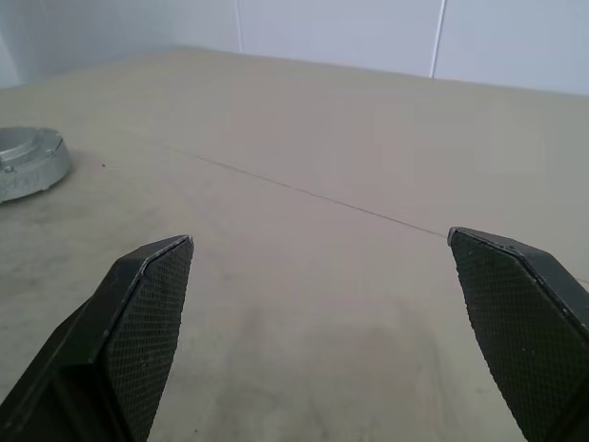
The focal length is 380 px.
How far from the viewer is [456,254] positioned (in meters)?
0.100

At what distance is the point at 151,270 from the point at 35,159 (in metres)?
0.285

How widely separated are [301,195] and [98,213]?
0.160 meters

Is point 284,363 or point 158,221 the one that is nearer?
point 284,363

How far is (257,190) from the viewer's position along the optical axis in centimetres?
30.4

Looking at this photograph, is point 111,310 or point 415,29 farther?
point 415,29

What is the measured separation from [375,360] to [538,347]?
115 mm

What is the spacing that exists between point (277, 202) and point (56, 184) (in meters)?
0.205

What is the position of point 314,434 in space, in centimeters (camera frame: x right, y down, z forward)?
(0.8, 8.6, 15.0)

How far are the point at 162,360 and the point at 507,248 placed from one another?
7.6cm

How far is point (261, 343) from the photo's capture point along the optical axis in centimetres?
18.6

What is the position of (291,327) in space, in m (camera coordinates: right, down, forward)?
(-0.002, 0.055, 0.193)

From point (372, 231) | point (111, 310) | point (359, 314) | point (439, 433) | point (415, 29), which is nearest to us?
point (111, 310)

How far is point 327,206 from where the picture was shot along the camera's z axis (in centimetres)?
27.9

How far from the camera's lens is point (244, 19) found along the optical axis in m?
0.681

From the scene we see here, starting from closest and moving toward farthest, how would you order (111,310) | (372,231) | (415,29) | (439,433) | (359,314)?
(111,310) < (439,433) < (359,314) < (372,231) < (415,29)

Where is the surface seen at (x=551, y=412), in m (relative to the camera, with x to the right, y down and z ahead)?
(0.044, 0.033, 0.064)

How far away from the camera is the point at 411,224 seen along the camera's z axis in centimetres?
25.6

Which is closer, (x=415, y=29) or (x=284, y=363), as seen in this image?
(x=284, y=363)

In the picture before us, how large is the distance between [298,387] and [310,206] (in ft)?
0.469

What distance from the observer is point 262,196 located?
11.65 inches

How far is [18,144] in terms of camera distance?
29.0 cm

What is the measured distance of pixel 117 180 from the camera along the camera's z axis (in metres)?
0.330
